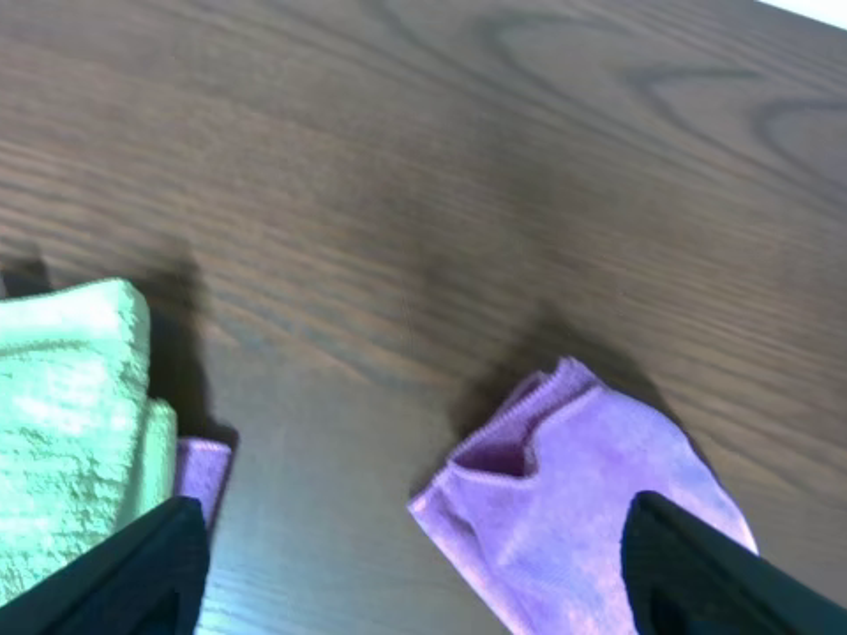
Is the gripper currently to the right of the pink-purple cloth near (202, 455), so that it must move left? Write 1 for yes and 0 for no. 1
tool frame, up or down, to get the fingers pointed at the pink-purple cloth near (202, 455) down
